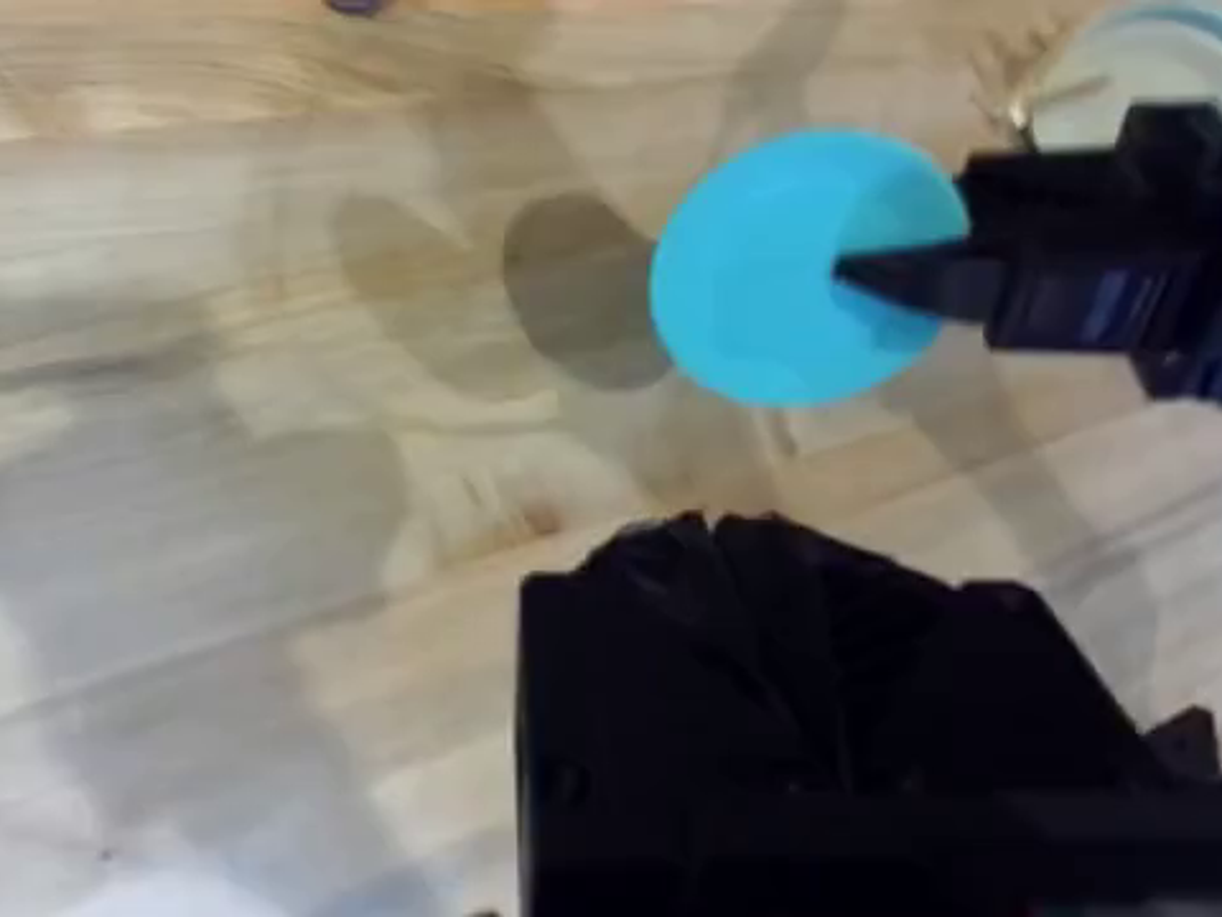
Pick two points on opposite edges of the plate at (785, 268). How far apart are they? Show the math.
True size ≈ 10.8 cm
Edges: (808, 133), (808, 406)
Size in the image = 406 - 133 = 273 px
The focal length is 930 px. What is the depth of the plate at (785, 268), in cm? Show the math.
Distance = focal length × true size / size in the image = 930 × 10.8 / 273 = 36.8 cm
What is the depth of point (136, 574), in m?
0.41
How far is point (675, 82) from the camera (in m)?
0.52
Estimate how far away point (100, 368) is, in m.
0.40
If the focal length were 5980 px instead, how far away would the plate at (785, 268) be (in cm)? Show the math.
Distance = focal length × true size / size in the image = 5980 × 10.8 / 273 = 236.6 cm
